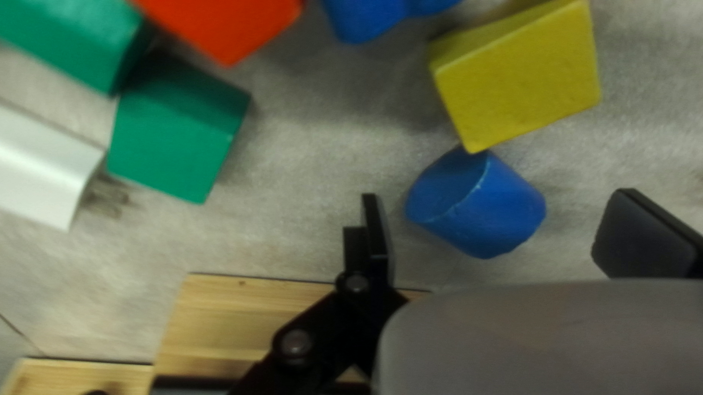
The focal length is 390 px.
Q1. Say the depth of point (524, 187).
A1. 0.15 m

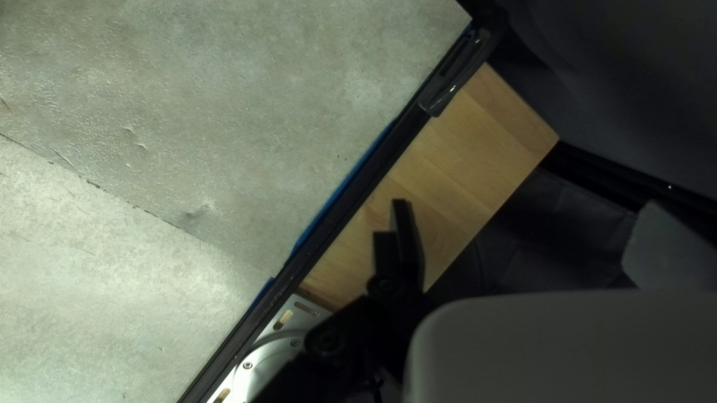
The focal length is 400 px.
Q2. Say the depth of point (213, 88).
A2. 0.33 m

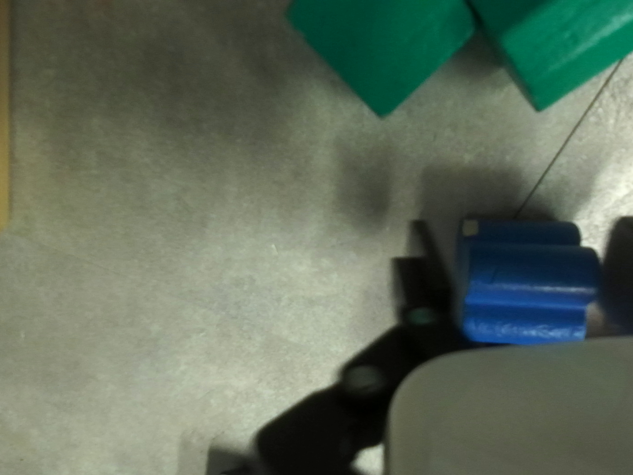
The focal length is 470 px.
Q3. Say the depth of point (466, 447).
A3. 0.07 m

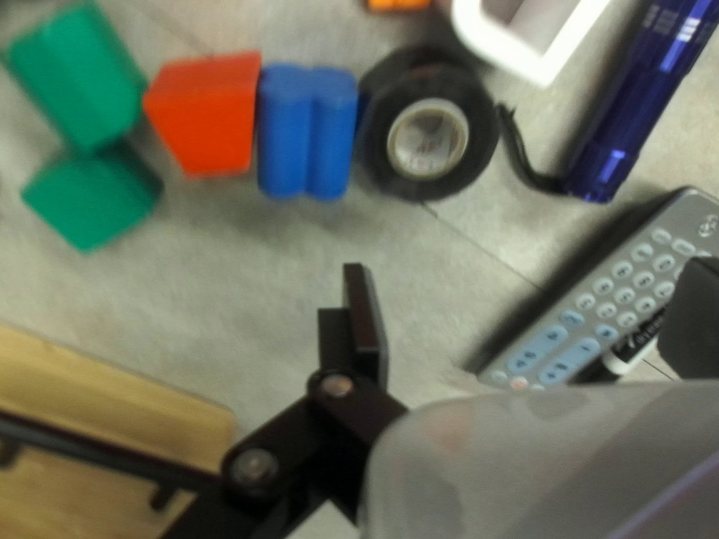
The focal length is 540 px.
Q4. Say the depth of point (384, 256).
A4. 0.28 m

